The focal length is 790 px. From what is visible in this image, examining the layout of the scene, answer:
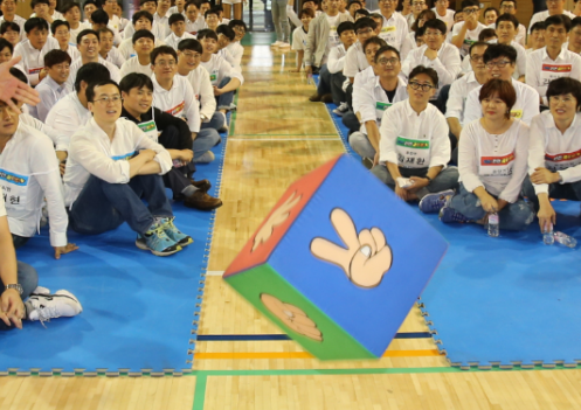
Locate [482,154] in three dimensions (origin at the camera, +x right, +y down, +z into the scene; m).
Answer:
(1.31, -0.35, 5.40)

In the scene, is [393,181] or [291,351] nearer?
[291,351]

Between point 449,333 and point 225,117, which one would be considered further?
point 225,117

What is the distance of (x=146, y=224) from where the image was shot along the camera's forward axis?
5.05 metres

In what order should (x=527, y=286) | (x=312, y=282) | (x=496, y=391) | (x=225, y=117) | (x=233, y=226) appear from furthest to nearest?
(x=225, y=117), (x=233, y=226), (x=527, y=286), (x=496, y=391), (x=312, y=282)

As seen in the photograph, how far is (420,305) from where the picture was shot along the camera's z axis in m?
4.25

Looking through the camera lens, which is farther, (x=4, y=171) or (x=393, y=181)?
(x=393, y=181)

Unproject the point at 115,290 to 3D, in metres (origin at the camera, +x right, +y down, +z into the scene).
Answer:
(-0.97, 0.47, 4.46)

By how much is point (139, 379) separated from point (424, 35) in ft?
18.0

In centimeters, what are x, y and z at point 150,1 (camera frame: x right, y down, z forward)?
(-207, -300, 1153)

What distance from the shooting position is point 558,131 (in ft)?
18.0

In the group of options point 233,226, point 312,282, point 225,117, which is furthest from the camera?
point 225,117

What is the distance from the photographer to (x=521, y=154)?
17.6 feet

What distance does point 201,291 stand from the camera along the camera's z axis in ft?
14.6

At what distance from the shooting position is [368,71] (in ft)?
24.2

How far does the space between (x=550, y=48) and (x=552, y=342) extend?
170 inches

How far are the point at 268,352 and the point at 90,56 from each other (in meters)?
4.58

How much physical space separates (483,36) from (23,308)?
5514 mm

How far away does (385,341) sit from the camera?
2314mm

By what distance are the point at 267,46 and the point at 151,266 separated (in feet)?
37.2

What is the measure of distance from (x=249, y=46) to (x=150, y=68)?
27.0 ft

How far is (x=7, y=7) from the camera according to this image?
9.86 meters

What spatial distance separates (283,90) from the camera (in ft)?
35.0
